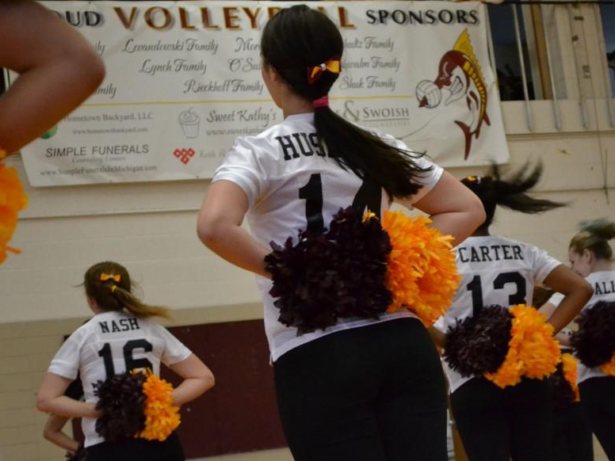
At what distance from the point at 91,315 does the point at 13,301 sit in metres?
0.78

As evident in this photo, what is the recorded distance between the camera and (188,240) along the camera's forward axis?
16.8 m

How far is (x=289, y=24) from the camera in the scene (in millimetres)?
4499

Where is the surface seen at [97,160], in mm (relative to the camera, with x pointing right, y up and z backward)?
(-1864, 621, -16291)

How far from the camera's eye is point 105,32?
16543mm

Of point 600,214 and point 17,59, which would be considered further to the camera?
point 600,214

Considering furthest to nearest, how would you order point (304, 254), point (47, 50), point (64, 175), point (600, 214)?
point (600, 214) > point (64, 175) > point (304, 254) > point (47, 50)

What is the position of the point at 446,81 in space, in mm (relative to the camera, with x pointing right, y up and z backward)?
(1394, 1497, -18401)

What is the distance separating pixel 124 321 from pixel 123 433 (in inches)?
29.1

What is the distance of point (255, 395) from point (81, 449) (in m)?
6.67

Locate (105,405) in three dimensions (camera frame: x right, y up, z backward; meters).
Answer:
(-0.99, -0.86, -9.01)

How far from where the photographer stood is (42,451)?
50.6ft

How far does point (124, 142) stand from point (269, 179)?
1223 centimetres

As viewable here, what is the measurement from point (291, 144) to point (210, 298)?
12267 mm

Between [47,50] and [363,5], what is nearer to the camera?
[47,50]

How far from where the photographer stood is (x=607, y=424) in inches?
427

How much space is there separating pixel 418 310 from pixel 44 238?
11888mm

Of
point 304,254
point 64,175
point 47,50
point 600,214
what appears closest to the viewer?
point 47,50

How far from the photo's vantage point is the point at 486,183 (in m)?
8.30

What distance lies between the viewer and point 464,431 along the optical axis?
797 centimetres

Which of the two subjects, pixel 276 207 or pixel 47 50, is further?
pixel 276 207

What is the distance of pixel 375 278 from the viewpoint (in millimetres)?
4268

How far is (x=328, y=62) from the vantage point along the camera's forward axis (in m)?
4.53
